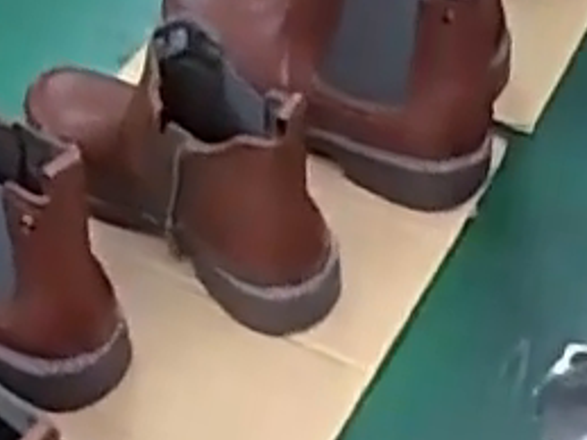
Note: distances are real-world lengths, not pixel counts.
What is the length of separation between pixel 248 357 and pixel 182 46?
0.179m

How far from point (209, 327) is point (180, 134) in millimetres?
143

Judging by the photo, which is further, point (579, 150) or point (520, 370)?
point (579, 150)

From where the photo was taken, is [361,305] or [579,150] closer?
[361,305]

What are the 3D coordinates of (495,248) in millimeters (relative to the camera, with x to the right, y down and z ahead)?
(126, 18, 850)

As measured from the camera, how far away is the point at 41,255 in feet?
2.260

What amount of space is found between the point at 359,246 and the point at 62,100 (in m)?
0.209

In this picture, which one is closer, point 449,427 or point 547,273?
point 449,427

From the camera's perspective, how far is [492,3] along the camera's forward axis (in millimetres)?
746

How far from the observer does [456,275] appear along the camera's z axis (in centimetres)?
82.6

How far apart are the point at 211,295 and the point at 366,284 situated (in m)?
0.091

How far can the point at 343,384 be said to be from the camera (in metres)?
0.757

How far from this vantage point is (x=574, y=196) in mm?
877

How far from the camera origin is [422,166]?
818 millimetres

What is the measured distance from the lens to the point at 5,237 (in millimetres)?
685

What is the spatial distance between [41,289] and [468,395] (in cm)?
24.9

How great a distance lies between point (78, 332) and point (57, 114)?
0.182 metres

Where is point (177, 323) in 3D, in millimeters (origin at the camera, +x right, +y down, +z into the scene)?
(-67, 60, 783)

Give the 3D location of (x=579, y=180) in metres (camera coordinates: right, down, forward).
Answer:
(0.184, -0.025, 0.876)

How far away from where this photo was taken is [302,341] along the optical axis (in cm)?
77.6

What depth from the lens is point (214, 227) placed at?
2.420 feet
